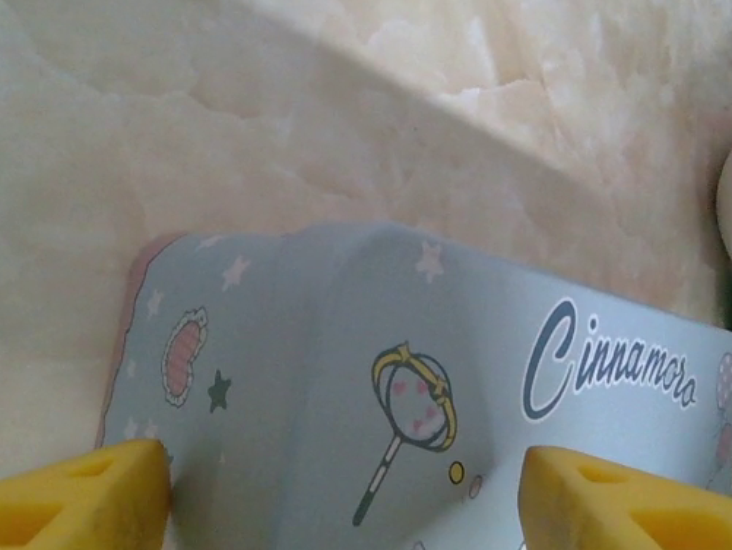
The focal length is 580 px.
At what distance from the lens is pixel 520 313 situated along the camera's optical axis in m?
0.102

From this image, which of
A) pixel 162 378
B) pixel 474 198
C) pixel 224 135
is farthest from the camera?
pixel 474 198

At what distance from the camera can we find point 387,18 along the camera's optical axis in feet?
0.582

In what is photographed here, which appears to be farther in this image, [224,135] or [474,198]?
[474,198]

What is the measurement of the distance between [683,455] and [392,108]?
129 millimetres

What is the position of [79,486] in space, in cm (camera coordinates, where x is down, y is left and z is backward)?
(2.7, 3.7, -7.3)

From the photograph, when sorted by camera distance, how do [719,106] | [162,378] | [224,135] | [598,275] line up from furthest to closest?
[719,106]
[598,275]
[224,135]
[162,378]

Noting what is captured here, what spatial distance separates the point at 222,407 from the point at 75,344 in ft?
0.180

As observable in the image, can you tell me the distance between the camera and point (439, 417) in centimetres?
9.0

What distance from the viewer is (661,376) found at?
144mm

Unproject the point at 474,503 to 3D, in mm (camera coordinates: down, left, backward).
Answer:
(38, -18, -97)

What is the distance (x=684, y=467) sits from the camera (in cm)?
15.8

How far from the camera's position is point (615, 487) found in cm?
7.7

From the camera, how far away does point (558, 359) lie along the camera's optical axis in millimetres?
111

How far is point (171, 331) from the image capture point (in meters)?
0.111

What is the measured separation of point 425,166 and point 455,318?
0.111 m

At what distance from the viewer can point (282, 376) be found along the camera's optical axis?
78mm

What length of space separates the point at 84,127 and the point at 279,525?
9.5cm

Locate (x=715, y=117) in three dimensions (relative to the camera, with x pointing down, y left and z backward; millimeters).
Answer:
(-97, -216, -359)

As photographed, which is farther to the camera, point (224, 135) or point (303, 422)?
point (224, 135)

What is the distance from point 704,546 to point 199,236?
0.356ft

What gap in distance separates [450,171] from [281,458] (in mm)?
146

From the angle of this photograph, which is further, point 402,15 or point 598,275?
point 598,275
